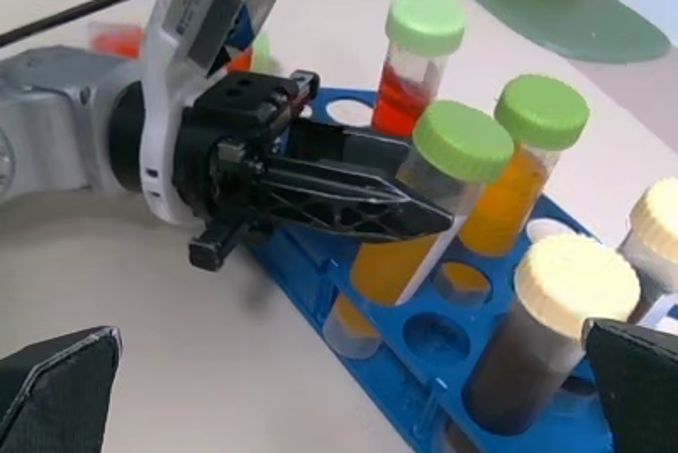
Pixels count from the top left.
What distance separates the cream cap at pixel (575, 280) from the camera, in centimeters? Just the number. 20.7
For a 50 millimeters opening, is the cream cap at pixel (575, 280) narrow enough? yes
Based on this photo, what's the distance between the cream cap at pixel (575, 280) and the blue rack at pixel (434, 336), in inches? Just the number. 3.1
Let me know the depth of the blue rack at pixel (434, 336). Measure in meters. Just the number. 0.278
